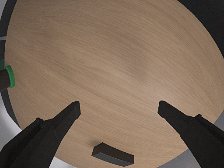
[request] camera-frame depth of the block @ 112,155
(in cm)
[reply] 19.9cm.
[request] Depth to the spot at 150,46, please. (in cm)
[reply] 12.4cm.
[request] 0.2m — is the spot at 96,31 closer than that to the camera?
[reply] Yes.
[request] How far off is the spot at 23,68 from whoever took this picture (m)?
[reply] 0.168m.
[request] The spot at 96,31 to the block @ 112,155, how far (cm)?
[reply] 29.6cm.
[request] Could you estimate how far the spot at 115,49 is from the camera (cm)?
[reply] 13.3cm.
